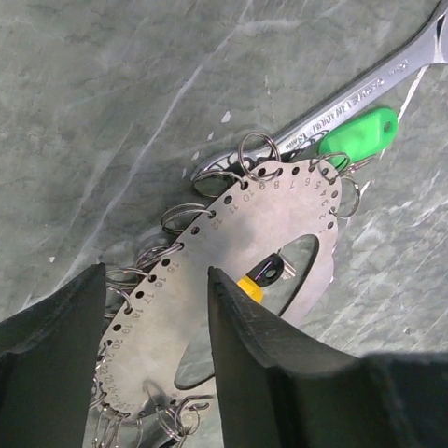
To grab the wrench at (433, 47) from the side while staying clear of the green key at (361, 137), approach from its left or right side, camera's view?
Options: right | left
right
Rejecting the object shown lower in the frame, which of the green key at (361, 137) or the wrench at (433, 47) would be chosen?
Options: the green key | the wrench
the wrench
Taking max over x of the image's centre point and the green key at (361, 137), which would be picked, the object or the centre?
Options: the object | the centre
the object
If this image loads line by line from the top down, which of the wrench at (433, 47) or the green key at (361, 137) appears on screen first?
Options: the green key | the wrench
the wrench
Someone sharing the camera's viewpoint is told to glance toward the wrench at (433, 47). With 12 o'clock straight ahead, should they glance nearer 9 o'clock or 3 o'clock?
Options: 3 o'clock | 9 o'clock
3 o'clock
